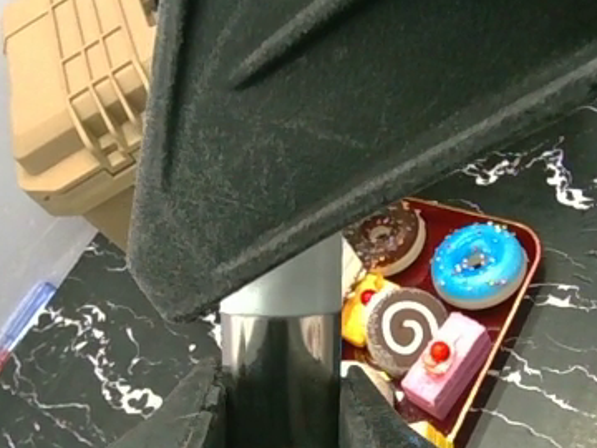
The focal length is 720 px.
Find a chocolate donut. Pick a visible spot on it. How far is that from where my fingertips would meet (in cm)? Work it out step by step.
Where the fingertips would meet: at (283, 374), depth ≈ 14.9 cm
Chocolate donut: at (408, 314), depth ≈ 50.7 cm
Ahead = object depth - fingertip depth = 50.7 - 14.9 = 35.8 cm
Right of the fingertips ≈ 8.2 cm
Down from the fingertips ≈ 0.0 cm
Distance = √(ahead² + right² + down²) = √(35.8² + 8.2² + 0.0²) = 36.7 cm
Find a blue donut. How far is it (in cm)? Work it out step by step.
Position in the image: (481, 258)
Edge pixels: (445, 299), (511, 234)
Apparent size = √((511 - 445)² + (299 - 234)²) = 93 px
True size ≈ 6.7 cm
Distance from the camera = focal length · true size / apparent size = 720 · 6.7 / 93 = 51.9 cm
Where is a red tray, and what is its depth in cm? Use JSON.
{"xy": [441, 216], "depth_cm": 57.6}
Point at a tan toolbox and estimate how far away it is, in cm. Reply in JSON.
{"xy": [82, 24], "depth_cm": 54.0}
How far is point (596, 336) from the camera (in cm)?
48.9
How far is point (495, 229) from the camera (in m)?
0.53
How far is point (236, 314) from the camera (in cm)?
12.5
